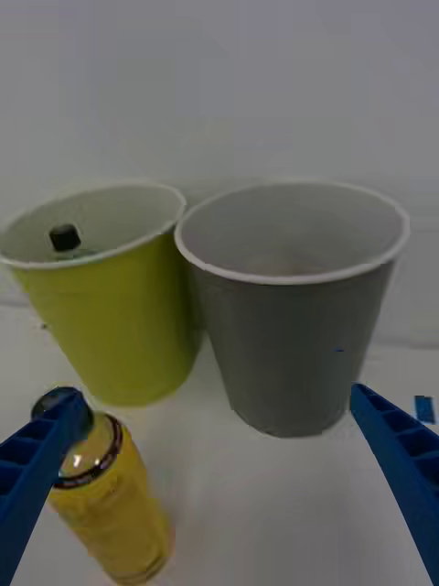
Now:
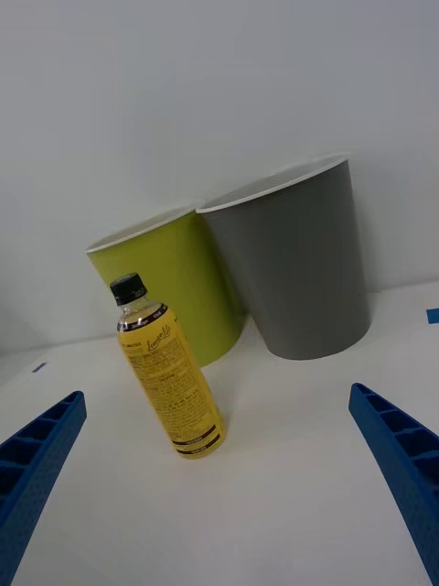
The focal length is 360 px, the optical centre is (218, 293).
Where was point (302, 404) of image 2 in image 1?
[268, 517]
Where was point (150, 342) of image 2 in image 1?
[91, 504]
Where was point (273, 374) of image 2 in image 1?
[234, 450]
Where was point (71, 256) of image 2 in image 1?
out of view
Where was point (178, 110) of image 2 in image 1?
[170, 48]
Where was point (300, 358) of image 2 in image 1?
[268, 432]
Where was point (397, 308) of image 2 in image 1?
[381, 378]
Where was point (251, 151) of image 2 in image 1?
[263, 145]
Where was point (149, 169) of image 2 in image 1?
[108, 122]
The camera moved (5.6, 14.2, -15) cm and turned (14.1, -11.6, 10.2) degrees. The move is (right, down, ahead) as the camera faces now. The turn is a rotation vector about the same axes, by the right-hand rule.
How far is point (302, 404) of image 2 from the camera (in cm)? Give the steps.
In image 1: (268, 517)
Lens distortion: small
Corrected for the turn = (268, 517) rotated by (-14.1, 11.6, -10.2) degrees = (428, 665)
Parallax in y = 665 − 404 = 261 px
Pixels from centre = 665 − 293 = 372 px
Depth = (focal length × move down − pixels from centre × move ahead) / parallax = (360 × 14.2 − 372 × (-15)) / 261 = (5112 − (-5580)) / 261 = 10692 / 261 = 41.0 cm
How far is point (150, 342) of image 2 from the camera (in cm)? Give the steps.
In image 1: (91, 504)
Lens distortion: small
Corrected for the turn = (91, 504) rotated by (-14.1, 11.6, -10.2) degrees = (204, 650)
Parallax in y = 650 − 342 = 308 px
Pixels from centre = 650 − 293 = 357 px
Depth = (focal length × move down − pixels from centre × move ahead) / parallax = (360 × 14.2 − 357 × (-15)) / 308 = (5112 − (-5355)) / 308 = 10467 / 308 = 34.0 cm
